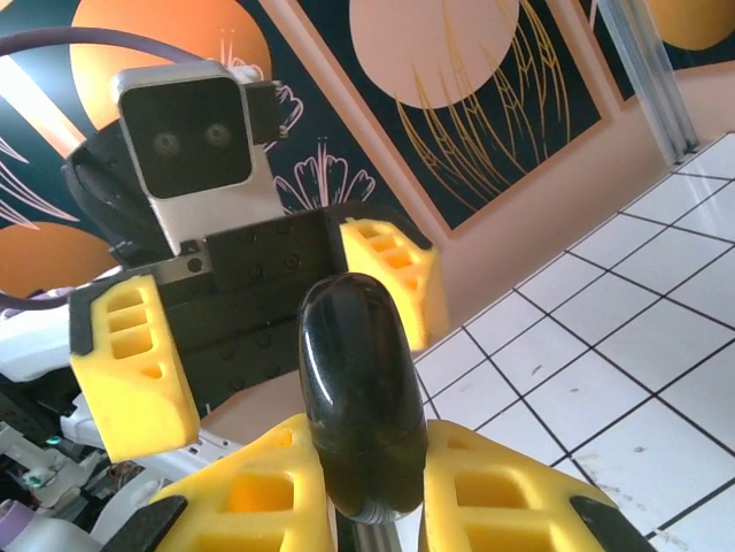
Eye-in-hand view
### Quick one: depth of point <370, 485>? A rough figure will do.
8 centimeters from the camera.

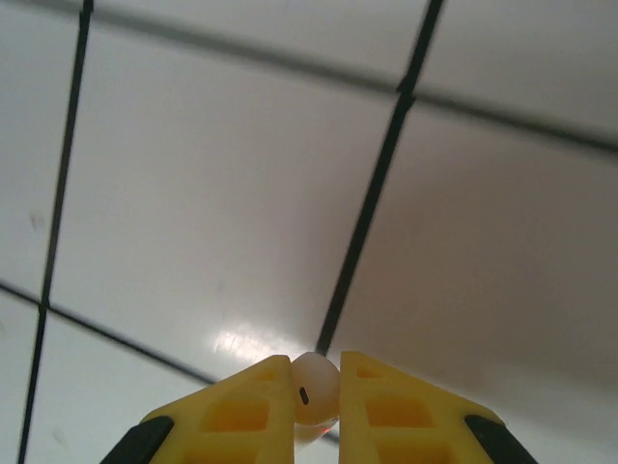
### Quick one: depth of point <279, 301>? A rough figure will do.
11 centimeters from the camera.

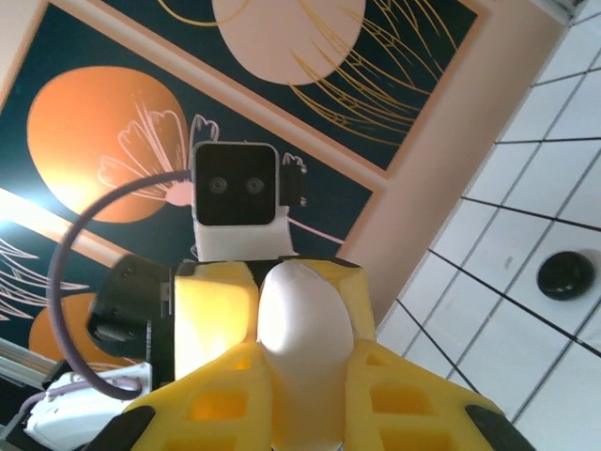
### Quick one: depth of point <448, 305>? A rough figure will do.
50 centimeters from the camera.

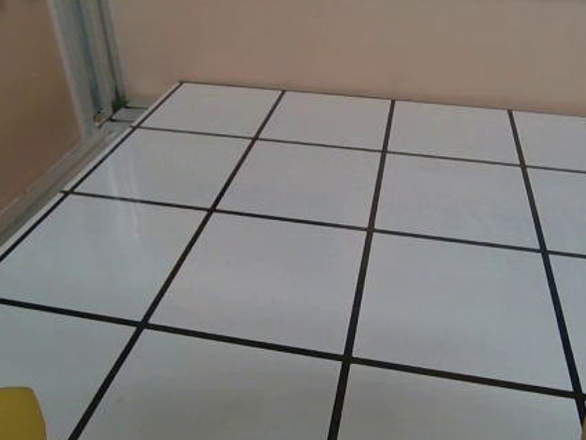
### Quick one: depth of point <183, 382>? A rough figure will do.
24 centimeters from the camera.

